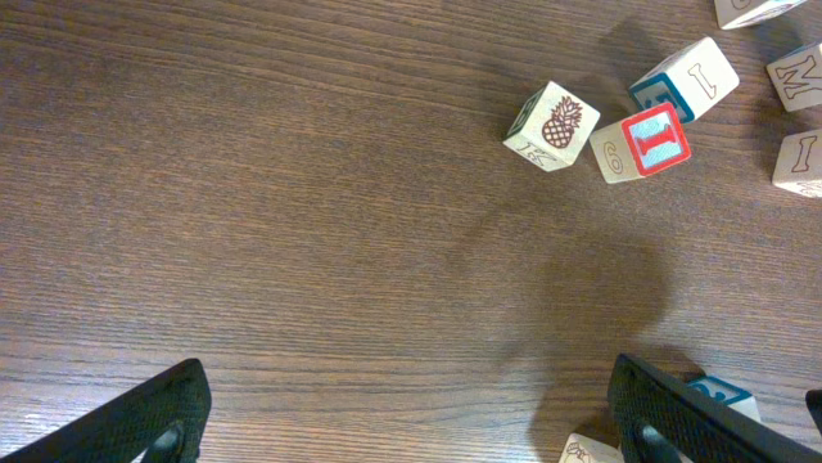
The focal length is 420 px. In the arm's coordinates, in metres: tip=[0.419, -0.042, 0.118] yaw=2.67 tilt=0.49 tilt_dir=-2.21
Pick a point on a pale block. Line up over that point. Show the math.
Pale block: pixel (555, 122)
Going straight down, the gripper lands at: (388, 301)
Error right in the image ≈ 0.078 m
Error up in the image ≈ 0.090 m
Image right, in the arm's axes = (cos(yaw), sin(yaw)) = (cos(2.67), sin(2.67)) = (-0.891, 0.454)
Image up, in the arm's axes = (-sin(yaw), cos(yaw)) = (-0.454, -0.891)
Move = error right × image right + error up × image up = 0.078 × (-0.891, 0.454) + 0.090 × (-0.454, -0.891) = (-0.110, -0.045) m
Goal = tip + move = (0.419, -0.042) + (-0.110, -0.045) = (0.309, -0.087) m
Length of the move = √((-0.110)² + (-0.045)²) = 0.119 m
Lined up already (within 0.02 m)? 0.119 ≥ 0.02, so no
